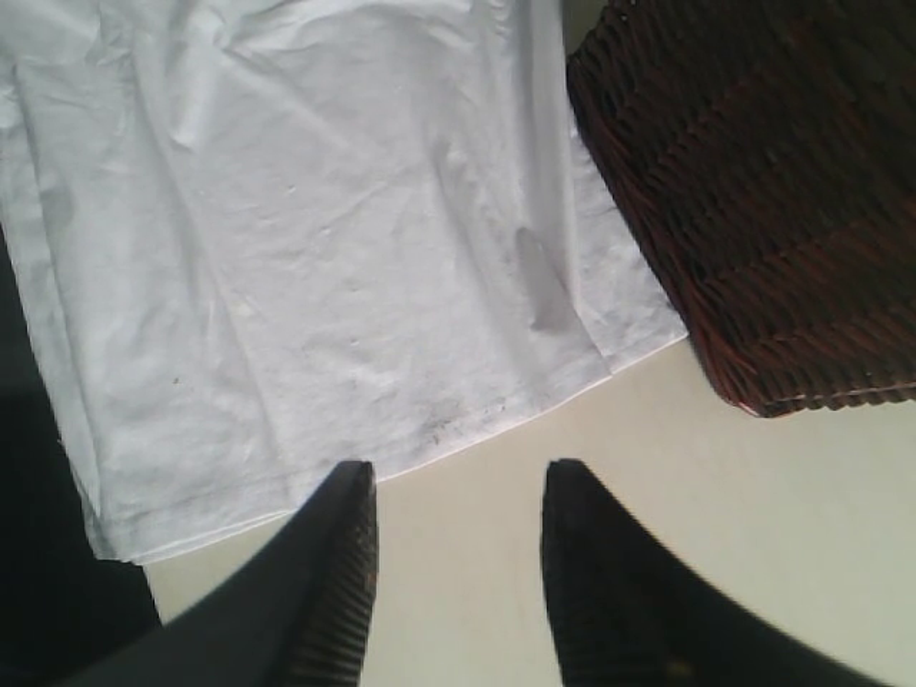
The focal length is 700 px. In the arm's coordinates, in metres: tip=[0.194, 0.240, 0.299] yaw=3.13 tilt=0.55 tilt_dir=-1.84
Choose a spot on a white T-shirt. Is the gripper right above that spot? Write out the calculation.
White T-shirt: at (328, 245)
Where the gripper would land: (367, 458)
Offset right in the image ≈ -0.030 m
Offset up in the image ≈ 0.130 m
Image right, in the arm's axes = (cos(yaw), sin(yaw)) = (cos(3.13), sin(3.13)) = (-1.000, 0.012)
Image up, in the arm's axes = (-sin(yaw), cos(yaw)) = (-0.012, -1.000)
Move = offset right · image right + offset up · image up = -0.030 · (-1.000, 0.012) + 0.130 · (-0.012, -1.000) = (0.028, -0.130) m
New position = tip + move = (0.194, 0.240) + (0.028, -0.130) = (0.222, 0.110) m
Length of the move = √(0.028² + (-0.130)²) = 0.133 m
Lined up (within 0.02 m)? 0.133 ≥ 0.02, so no
